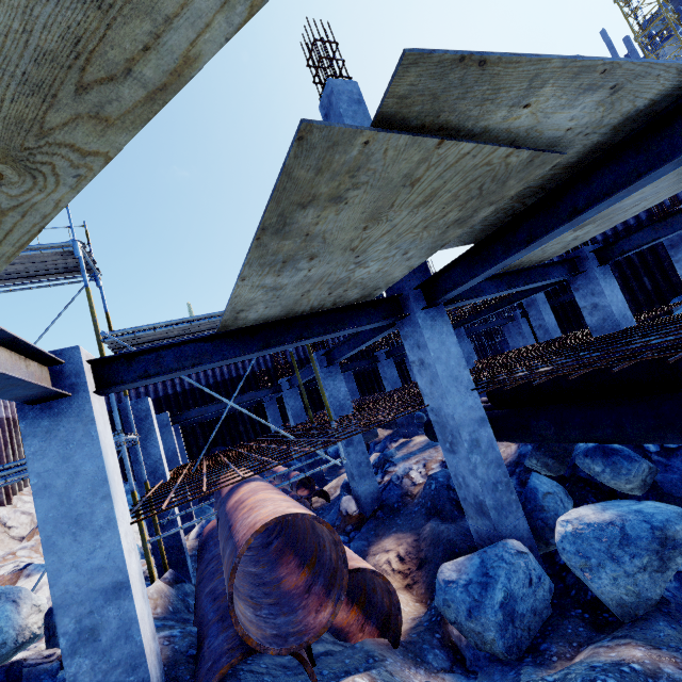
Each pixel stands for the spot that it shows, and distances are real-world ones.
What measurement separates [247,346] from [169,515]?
5362mm

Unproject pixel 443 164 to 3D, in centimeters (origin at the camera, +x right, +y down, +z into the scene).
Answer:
(70, -120, 231)

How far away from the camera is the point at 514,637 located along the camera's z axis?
13.6 ft

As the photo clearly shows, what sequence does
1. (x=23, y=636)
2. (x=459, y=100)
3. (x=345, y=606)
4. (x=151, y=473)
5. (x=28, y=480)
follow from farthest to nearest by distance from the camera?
(x=28, y=480) > (x=151, y=473) > (x=345, y=606) > (x=23, y=636) > (x=459, y=100)

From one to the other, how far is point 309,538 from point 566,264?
7704mm

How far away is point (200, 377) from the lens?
2239cm

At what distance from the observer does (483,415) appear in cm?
543

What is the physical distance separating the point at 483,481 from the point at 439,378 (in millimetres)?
1636

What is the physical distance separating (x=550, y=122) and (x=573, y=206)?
1.33 m

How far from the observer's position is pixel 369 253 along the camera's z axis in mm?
3434

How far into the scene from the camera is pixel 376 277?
4324mm

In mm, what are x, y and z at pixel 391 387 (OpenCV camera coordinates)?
(2424, 2220, 16328)

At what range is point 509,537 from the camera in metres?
5.02

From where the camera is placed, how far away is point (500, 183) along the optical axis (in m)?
2.87

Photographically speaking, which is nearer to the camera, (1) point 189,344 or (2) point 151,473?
(1) point 189,344

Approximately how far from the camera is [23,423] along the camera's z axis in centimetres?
337

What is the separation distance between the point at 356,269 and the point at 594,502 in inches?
221

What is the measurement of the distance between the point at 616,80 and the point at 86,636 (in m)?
6.05

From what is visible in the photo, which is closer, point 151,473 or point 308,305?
point 308,305

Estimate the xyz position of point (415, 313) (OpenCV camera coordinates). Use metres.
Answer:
(1.19, -0.44, 5.48)

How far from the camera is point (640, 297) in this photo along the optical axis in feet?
56.1

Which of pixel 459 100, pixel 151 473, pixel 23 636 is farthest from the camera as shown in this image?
pixel 151 473

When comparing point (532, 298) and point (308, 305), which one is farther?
point (532, 298)
